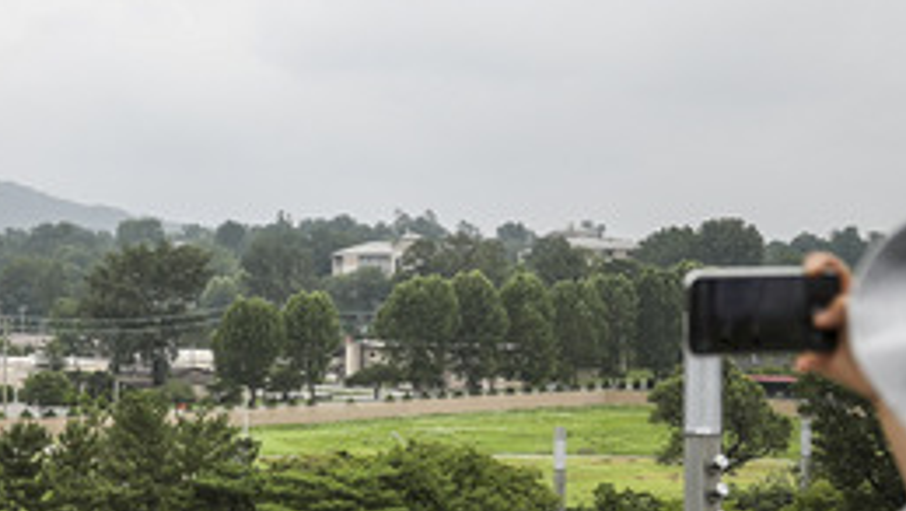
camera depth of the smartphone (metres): 1.87
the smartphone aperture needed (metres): 0.08
